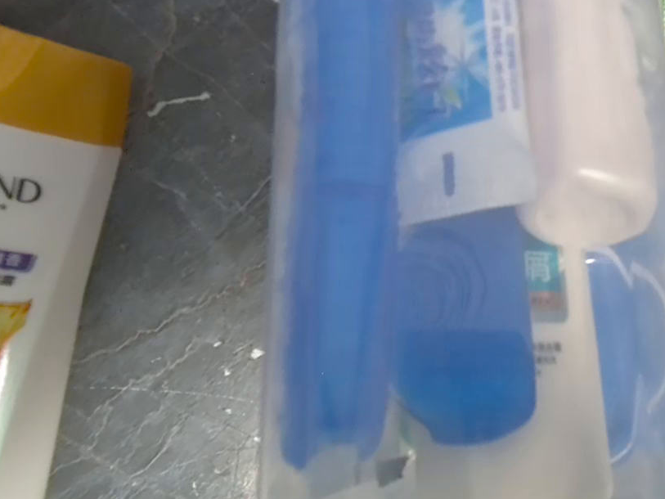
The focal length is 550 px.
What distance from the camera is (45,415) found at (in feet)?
0.523

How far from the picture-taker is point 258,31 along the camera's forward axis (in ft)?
0.514

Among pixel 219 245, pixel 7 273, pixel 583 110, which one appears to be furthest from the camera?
pixel 219 245

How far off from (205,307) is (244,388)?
26mm

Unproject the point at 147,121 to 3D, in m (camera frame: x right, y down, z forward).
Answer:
(-0.045, -0.031, 0.161)

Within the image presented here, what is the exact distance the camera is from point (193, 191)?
0.543 ft

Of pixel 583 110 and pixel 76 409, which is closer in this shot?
pixel 583 110

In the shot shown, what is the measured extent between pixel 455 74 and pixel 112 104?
3.61 inches

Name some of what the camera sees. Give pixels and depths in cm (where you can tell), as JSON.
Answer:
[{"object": "clear container", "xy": [483, 324]}, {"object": "blue toothbrush", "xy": [342, 137]}, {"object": "toothpaste tube", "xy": [465, 10], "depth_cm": 8.0}]

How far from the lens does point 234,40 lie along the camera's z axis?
15.7cm

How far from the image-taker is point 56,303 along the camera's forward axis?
15.1 centimetres

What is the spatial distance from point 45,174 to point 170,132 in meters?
0.031

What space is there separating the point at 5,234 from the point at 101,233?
27mm

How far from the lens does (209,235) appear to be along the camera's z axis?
0.553 ft

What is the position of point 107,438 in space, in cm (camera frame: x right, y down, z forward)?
(-5.8, 4.9, 18.0)

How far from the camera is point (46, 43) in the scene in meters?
0.136

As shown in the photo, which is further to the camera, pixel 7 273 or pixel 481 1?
pixel 7 273

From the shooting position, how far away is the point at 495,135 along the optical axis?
0.246 feet
